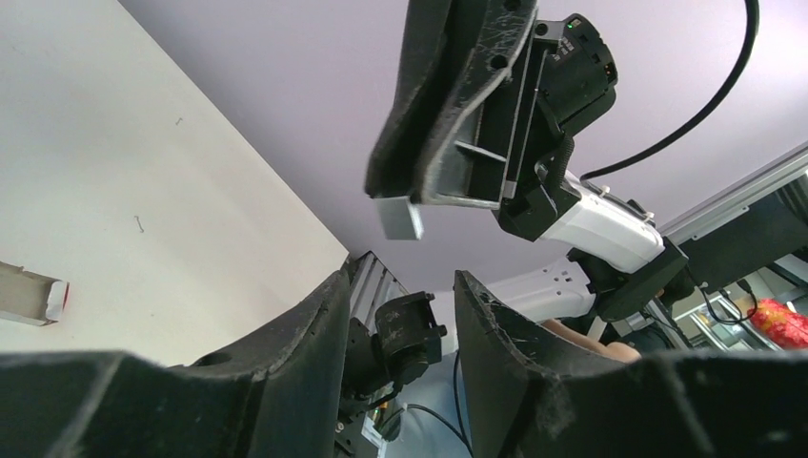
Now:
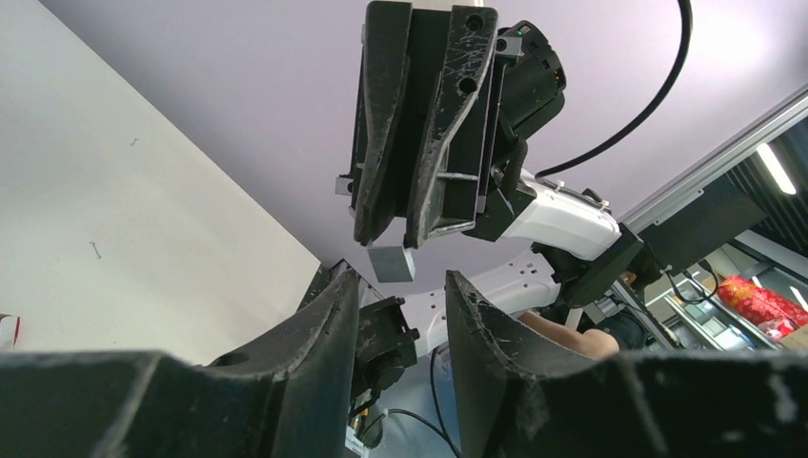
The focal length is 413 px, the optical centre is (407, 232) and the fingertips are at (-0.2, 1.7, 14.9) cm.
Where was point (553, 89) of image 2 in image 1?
[603, 84]
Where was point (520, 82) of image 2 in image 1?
[568, 76]
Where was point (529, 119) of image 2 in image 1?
[576, 116]
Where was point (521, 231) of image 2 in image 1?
[561, 234]
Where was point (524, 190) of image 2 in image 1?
[569, 190]
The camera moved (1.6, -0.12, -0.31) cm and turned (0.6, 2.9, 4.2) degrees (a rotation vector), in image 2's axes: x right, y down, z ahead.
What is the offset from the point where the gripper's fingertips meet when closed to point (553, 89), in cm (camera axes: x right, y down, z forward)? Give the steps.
In image 1: (603, 84)
Lens distortion: too large to triangulate
Estimated depth ≈ 27.4 cm
Right of the camera = (x − centre x) × depth ÷ focal length = (553 − 407) × 27.4 ÷ 413 = 9.7 cm
Down from the camera = (y − centre y) × depth ÷ focal length = (89 − 232) × 27.4 ÷ 413 = -9.5 cm
Offset = (right, down, depth) − fingertips = (9.7, -9.5, 27.4) − (-0.2, 1.7, 14.9) = (9.9, -11.2, 12.5) cm
Between the fingers? no
